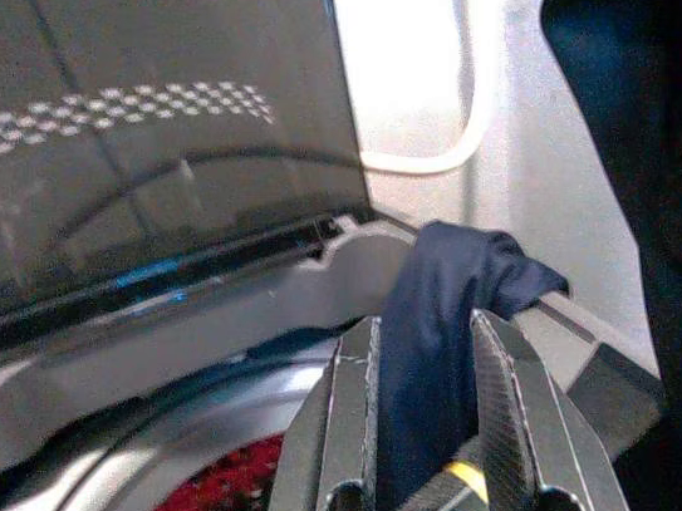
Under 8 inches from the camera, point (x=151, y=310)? nope
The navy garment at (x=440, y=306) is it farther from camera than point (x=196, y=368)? nope
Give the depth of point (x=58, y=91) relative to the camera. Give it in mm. 379 millimetres
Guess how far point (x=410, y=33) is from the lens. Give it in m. 0.740 metres
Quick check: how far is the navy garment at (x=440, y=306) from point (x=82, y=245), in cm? 29.1 centimetres
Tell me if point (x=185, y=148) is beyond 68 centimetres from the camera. nope
